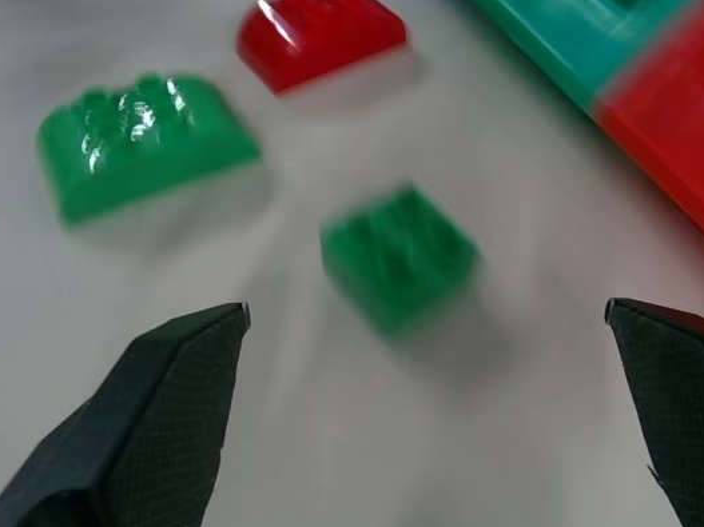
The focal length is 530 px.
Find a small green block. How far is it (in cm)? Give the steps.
Position in the image: (398, 256)
Opposite edges: (358, 209), (442, 309)
Span in the image = sqrt((442 - 358)**2 + (309 - 209)**2) = 131 px
True span ~ 3.6 cm
Depth = focal length * true span / span in the image = 530 * 3.6 / 131 = 14.6 cm
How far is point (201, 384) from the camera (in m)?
0.08
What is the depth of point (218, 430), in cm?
8.6
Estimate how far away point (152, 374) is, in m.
0.07
